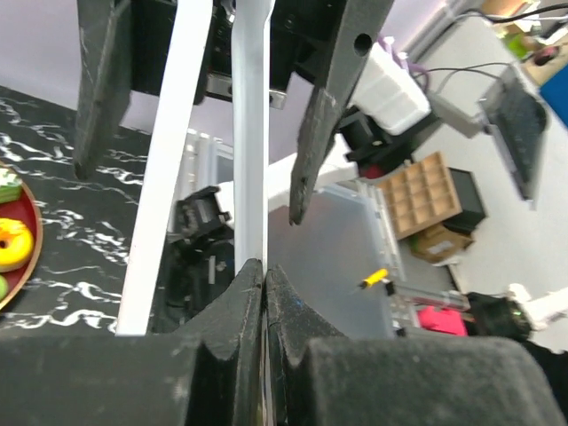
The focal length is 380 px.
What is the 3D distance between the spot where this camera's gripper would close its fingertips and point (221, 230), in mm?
398

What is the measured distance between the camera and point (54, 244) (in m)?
0.536

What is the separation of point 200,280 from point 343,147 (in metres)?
0.311

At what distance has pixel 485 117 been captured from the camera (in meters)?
0.604

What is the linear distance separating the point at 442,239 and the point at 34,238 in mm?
2162

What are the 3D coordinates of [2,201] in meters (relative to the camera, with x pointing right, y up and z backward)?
(-0.392, 0.017, -0.514)

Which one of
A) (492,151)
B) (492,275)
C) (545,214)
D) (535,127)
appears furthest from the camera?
(492,151)

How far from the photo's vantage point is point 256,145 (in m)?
0.134

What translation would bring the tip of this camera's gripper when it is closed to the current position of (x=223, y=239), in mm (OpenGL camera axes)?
(-81, -19, -413)

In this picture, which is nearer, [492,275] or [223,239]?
[223,239]

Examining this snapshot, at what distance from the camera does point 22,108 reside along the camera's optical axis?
624mm

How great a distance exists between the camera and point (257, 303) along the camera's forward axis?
0.325 ft

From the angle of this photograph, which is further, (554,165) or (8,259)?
(554,165)

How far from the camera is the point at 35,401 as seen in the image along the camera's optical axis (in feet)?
0.096

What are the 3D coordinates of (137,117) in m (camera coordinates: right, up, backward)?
(-0.288, 0.187, -0.740)

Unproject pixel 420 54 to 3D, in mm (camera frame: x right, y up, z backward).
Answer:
(235, 273, -671)

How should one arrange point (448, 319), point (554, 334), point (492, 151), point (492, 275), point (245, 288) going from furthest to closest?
point (492, 151)
point (492, 275)
point (554, 334)
point (448, 319)
point (245, 288)

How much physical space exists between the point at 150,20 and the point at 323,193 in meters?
0.786

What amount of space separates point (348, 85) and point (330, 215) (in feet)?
2.490

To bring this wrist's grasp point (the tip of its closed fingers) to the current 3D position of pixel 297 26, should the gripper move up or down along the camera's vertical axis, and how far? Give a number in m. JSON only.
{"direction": "up", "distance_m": 0.110}

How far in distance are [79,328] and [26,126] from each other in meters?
0.352

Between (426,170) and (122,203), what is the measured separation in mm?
2075

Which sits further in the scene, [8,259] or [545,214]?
[545,214]

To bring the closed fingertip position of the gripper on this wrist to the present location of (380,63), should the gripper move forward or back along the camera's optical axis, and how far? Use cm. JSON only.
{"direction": "forward", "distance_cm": 21.2}

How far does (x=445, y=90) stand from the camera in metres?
0.860

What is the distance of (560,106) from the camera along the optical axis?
2.104 m

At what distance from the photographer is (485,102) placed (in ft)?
2.004
